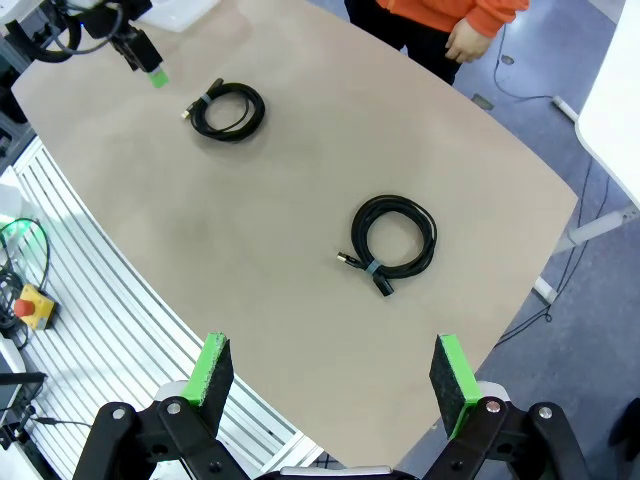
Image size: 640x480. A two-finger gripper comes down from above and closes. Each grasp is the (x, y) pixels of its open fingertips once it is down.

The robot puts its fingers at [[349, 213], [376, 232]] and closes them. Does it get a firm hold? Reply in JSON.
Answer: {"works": true}

